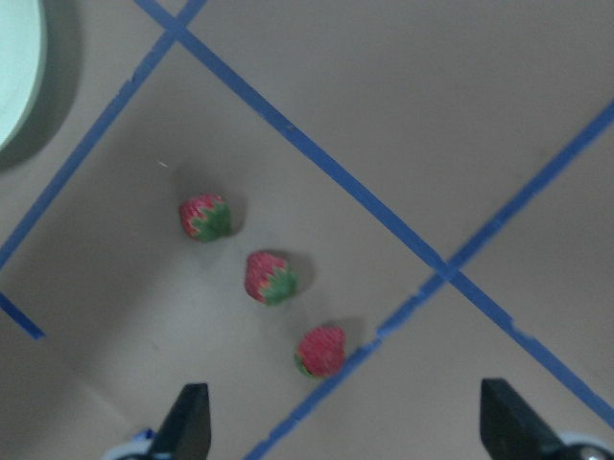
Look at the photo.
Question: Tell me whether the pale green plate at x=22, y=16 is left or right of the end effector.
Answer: left

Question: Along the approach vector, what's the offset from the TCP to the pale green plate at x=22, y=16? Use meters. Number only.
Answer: 0.143

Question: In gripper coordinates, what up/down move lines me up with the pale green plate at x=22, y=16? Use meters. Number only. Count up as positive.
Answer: 0.183

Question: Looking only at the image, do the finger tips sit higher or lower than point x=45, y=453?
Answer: higher

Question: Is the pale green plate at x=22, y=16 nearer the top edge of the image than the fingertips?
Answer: yes

